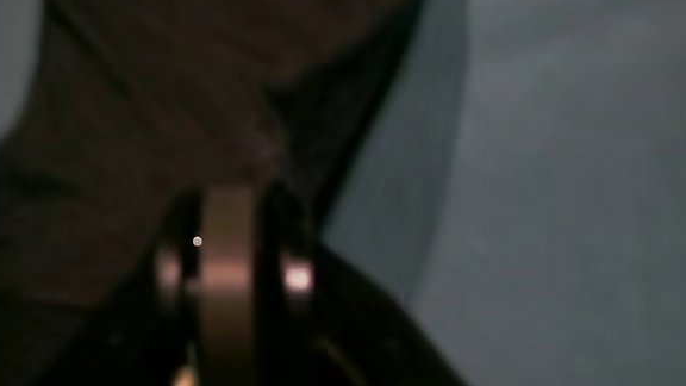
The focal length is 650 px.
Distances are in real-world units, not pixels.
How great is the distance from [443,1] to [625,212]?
0.084 metres

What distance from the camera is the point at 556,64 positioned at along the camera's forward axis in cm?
18.7

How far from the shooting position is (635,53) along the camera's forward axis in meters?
0.178

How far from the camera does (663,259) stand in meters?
0.162

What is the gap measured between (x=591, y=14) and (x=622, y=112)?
0.029 metres

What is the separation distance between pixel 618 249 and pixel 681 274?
0.047ft

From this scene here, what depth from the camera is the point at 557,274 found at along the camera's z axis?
171 mm

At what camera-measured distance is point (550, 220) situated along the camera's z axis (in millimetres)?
176

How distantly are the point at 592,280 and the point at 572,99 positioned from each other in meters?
0.048

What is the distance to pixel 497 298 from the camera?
0.579ft

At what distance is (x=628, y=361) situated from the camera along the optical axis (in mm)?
158

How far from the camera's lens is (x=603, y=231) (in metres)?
0.169

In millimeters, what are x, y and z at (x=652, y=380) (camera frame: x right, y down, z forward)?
(69, 43, 155)

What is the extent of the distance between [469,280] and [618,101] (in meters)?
0.057

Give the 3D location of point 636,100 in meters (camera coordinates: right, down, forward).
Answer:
(0.070, -0.022, 0.174)

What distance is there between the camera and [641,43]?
178mm

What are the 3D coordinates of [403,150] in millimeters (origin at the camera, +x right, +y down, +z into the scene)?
(17, -12, 203)

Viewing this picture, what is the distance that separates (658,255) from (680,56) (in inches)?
1.91
